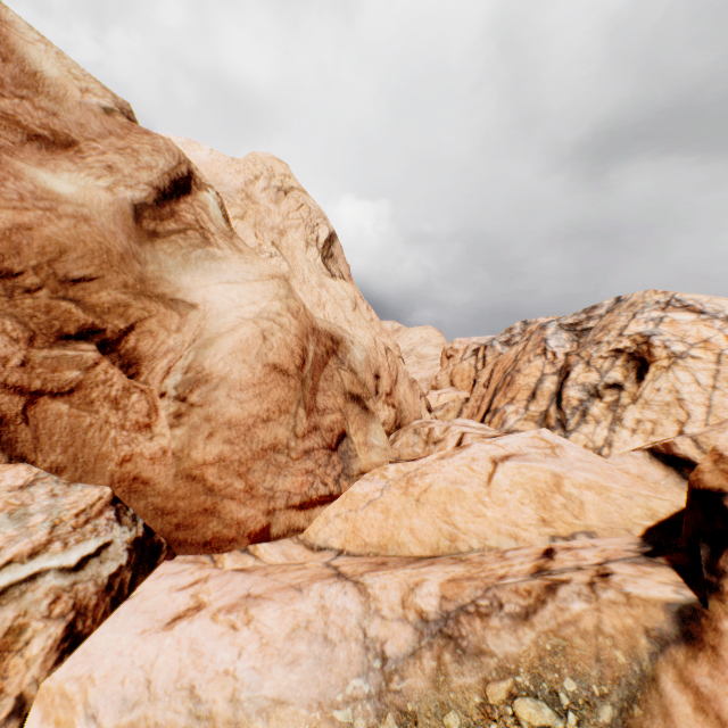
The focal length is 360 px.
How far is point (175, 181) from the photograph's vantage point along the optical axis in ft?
30.9

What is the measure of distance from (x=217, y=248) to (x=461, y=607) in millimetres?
9588

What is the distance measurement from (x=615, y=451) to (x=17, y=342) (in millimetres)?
21627

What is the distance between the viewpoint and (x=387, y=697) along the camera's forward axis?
15.1ft

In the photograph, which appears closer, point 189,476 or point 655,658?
point 655,658

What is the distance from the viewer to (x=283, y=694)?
4953 mm

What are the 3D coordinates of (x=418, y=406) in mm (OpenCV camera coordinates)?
(2667, 2106, 17969)

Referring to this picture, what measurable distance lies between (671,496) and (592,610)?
197 inches

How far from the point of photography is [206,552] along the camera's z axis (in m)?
8.61

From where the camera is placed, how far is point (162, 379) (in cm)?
771

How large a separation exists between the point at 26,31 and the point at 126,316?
7245mm

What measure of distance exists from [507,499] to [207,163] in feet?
66.5

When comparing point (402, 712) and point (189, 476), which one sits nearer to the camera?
point (402, 712)

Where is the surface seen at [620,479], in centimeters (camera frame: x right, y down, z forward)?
(585, 263, 830)

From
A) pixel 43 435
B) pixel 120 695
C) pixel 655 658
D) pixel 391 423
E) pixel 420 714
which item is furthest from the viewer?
pixel 391 423

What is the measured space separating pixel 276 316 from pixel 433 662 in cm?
754

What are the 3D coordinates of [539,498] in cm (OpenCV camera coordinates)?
(395, 303, 818)

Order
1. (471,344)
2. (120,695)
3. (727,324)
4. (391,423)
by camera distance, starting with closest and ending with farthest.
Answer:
(120,695) → (391,423) → (727,324) → (471,344)

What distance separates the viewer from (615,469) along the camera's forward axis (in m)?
8.73

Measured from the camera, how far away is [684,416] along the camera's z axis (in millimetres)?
16172

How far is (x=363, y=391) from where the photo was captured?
12.9 m

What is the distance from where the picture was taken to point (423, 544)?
8172 millimetres
